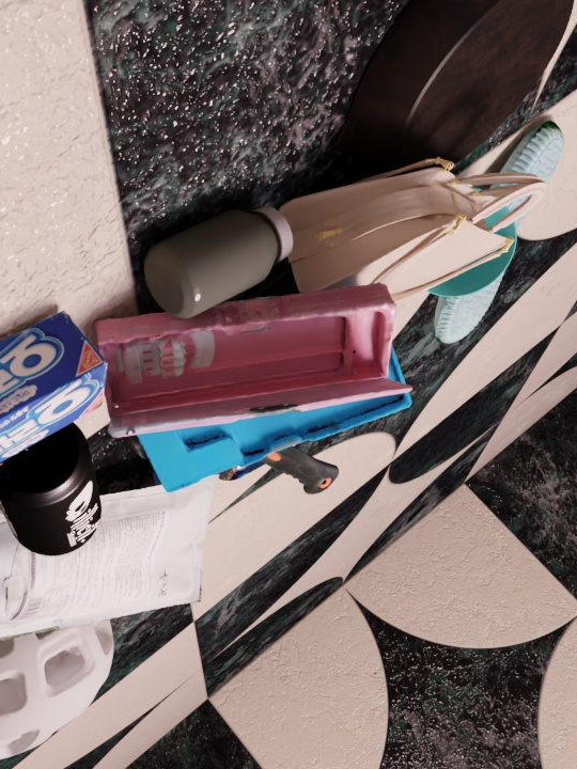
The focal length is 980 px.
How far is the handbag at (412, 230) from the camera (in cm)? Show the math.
Opposite edges: (289, 262), (546, 188)
True span ≈ 22.7 cm
Span in pixels = √((546 − 289)² + (262 − 188)²) = 267 px
Depth = focal length × true span / span in pixels = 980 × 22.7 / 267 = 83.3 cm
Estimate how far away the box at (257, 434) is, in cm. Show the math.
Opposite edges: (141, 449), (409, 406)
True span ≈ 23.9 cm
Span in pixels = √((409 − 141)² + (449 − 406)²) = 271 px
Depth = focal length × true span / span in pixels = 980 × 23.9 / 271 = 86.4 cm
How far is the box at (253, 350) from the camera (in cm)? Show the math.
Opposite edges: (106, 380), (394, 338)
True span ≈ 22.2 cm
Span in pixels = √((394 − 106)² + (380 − 338)²) = 291 px
Depth = focal length × true span / span in pixels = 980 × 22.2 / 291 = 74.8 cm
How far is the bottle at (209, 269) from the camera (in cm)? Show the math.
Opposite edges: (150, 294), (290, 226)
True span ≈ 11.6 cm
Span in pixels = √((290 − 150)² + (294 − 226)²) = 156 px
Depth = focal length × true span / span in pixels = 980 × 11.6 / 156 = 72.9 cm
